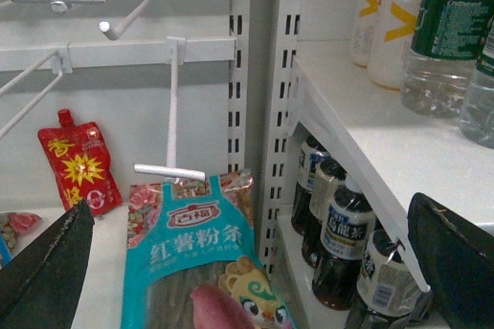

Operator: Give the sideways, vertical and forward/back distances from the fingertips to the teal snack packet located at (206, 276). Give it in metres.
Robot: 0.017 meters left, 0.298 meters down and 0.222 meters forward
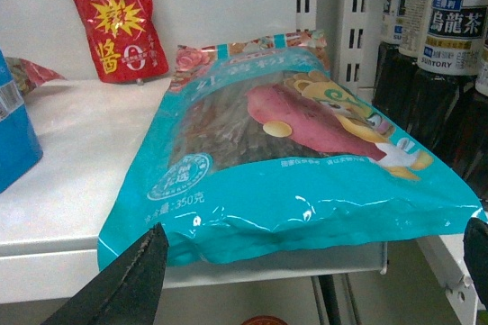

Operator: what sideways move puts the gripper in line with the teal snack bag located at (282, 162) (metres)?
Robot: 0.008 meters left
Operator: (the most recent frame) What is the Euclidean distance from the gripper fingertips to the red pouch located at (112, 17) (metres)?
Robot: approximately 0.446 meters
